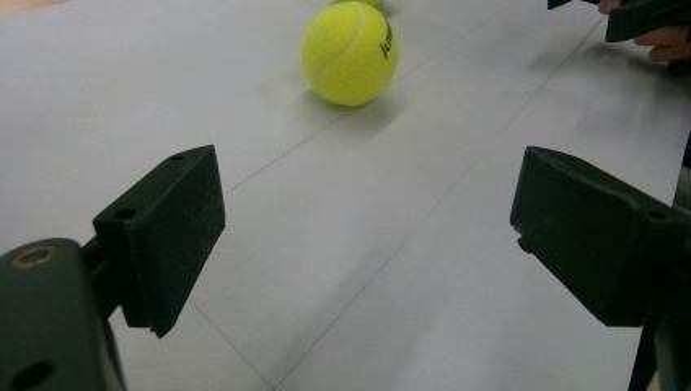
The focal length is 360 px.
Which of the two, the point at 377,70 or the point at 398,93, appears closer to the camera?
the point at 377,70

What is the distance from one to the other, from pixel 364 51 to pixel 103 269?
0.618ft

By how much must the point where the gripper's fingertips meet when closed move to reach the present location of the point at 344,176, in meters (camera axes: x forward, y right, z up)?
(0.102, -0.005, 0.006)

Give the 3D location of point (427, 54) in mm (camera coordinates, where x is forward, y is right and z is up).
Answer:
(326, 76, 130)

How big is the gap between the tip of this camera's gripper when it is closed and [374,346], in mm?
77

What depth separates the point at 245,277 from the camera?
0.526ft

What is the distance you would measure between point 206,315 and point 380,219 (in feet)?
0.315

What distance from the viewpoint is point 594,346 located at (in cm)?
15.3

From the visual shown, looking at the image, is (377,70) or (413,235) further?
(377,70)

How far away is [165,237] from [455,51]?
1.087ft

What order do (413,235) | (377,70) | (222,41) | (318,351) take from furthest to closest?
(222,41) > (377,70) > (413,235) > (318,351)

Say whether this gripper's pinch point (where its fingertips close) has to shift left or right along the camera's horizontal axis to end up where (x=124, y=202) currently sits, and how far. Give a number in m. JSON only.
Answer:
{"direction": "left", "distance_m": 0.049}

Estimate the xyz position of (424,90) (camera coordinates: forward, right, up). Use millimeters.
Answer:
(283, 63, 84)

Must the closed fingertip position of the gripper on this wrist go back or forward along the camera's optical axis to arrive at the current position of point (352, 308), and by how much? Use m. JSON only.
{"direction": "forward", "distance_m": 0.047}

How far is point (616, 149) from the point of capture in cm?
25.2

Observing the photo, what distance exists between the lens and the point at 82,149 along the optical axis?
0.205 m

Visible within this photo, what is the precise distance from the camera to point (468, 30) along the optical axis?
0.371 m

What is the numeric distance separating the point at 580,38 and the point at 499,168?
26.9 centimetres

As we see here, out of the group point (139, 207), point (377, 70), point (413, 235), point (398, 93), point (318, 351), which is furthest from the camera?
point (398, 93)

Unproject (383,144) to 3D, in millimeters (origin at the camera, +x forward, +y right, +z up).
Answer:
(234, 25, 34)

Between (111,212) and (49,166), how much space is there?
17.5 centimetres

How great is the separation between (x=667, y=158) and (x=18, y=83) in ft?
1.496

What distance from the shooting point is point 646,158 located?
0.247 metres

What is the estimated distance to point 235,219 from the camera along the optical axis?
0.182 m

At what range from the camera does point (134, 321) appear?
7.1 cm

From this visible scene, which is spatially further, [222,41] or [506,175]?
[222,41]

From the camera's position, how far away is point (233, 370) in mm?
134
